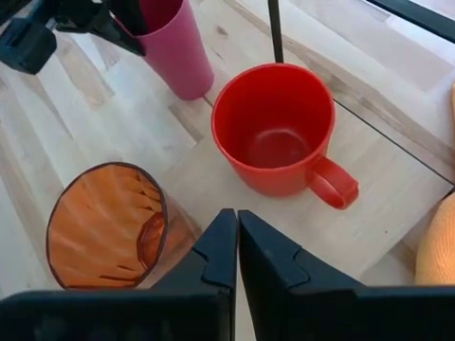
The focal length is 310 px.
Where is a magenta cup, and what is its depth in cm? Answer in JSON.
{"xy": [175, 55], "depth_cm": 32.2}
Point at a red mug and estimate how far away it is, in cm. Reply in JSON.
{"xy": [273, 117], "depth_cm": 28.7}
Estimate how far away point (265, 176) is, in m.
0.215
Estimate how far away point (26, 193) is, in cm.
43.3
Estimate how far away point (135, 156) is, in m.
0.402
